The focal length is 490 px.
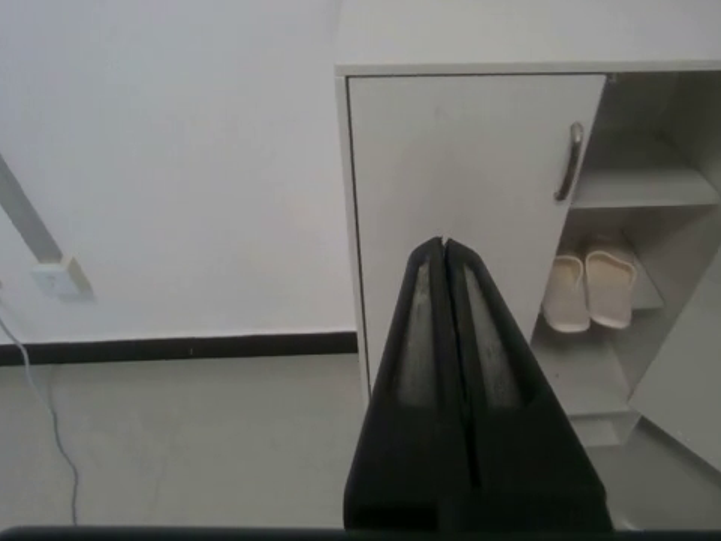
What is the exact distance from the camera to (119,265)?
1.111m

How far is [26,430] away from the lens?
47.94 inches

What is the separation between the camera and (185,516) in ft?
3.436

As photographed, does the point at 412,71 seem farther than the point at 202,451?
No

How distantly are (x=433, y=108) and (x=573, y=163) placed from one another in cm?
17.8

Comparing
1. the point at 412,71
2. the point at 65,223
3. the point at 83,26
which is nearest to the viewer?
the point at 412,71

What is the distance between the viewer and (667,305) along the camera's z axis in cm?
84.8

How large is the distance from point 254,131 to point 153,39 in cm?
19.7

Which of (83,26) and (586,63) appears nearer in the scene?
(586,63)

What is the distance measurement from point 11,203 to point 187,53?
1.553ft

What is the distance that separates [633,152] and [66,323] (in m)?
1.290

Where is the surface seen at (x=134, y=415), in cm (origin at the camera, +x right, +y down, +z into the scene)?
(-53.7, 34.7, 122.5)

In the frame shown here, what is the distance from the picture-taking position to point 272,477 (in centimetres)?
109.2

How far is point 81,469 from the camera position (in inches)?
44.84

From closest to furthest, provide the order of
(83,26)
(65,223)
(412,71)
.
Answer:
(412,71)
(83,26)
(65,223)

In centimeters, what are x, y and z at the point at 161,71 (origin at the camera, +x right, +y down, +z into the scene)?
(-31.5, -31.7, 82.1)

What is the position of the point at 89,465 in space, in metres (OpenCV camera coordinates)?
(-0.600, 0.434, 1.146)

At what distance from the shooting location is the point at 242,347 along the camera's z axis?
1292 millimetres

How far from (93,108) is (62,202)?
230 mm

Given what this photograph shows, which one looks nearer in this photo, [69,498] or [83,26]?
[83,26]

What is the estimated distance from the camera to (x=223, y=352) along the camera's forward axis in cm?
130.5

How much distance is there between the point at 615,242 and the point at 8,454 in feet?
4.625

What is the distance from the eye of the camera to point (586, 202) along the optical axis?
0.696 meters
